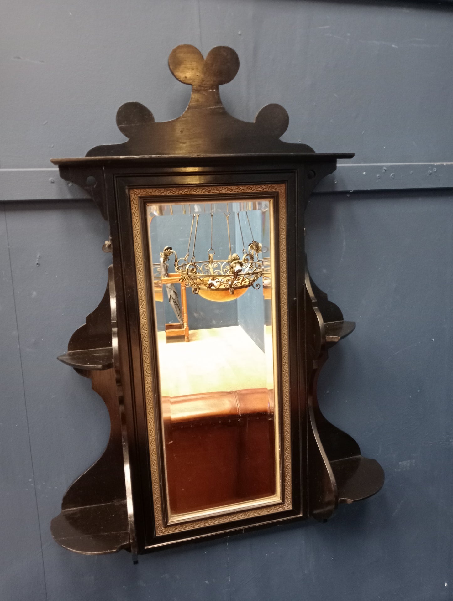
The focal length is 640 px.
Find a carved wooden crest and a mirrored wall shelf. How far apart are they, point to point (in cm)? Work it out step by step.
Carved wooden crest: pixel (200, 116), depth ≈ 112.4 cm
Mirrored wall shelf: pixel (206, 330), depth ≈ 119.2 cm
Gap across the image ≈ 37.5 cm
Depth gap = 119.2 - 112.4 = 6.8 cm
Straight-line distance = √(gap across the image² + depth gap²) = √(37.5² + 6.8²) = 38.1 cm
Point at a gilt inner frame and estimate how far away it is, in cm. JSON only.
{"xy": [150, 351], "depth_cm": 115.3}
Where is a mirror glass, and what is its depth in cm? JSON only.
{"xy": [216, 353], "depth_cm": 119.6}
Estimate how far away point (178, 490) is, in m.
1.216
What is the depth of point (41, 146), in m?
1.121
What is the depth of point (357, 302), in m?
1.303
